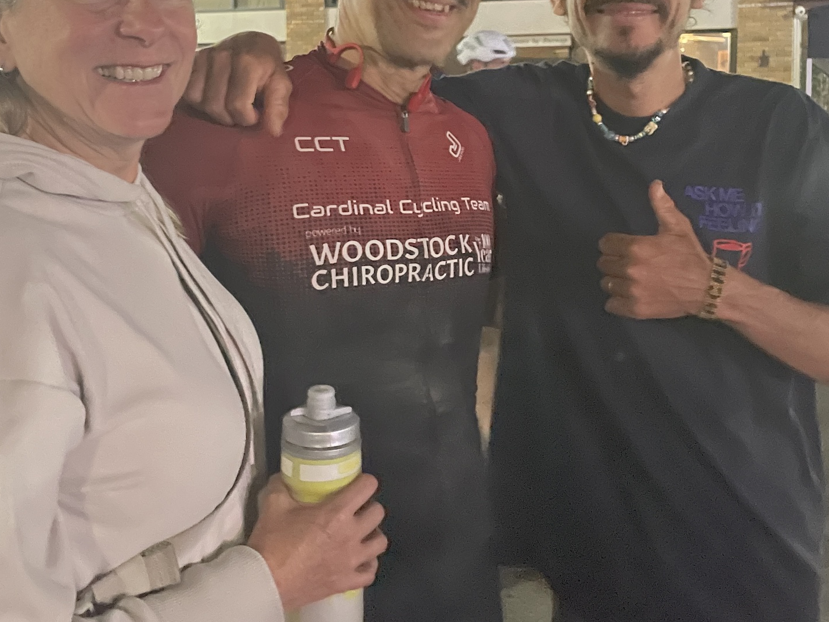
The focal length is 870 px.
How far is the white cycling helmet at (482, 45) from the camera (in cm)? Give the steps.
Edge pixels: (456, 52), (514, 45)
Real size ≈ 34.1 cm
Size in the image = √((514 - 456)² + (52 - 45)²) = 58 px
Distance = focal length · real size / size in the image = 870 · 34.1 / 58 = 511.5 cm
